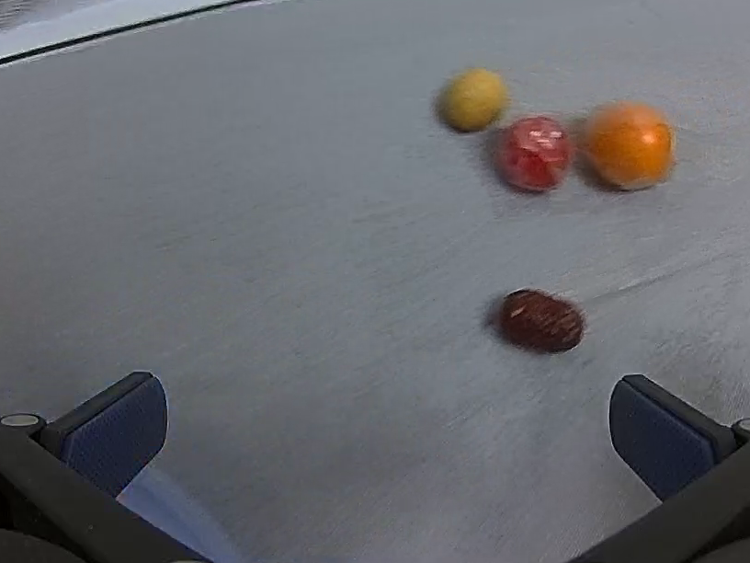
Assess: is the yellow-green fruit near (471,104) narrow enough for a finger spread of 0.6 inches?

No

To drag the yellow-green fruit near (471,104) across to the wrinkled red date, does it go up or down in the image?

down

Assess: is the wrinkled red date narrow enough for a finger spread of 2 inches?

Yes

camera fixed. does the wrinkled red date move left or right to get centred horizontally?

left

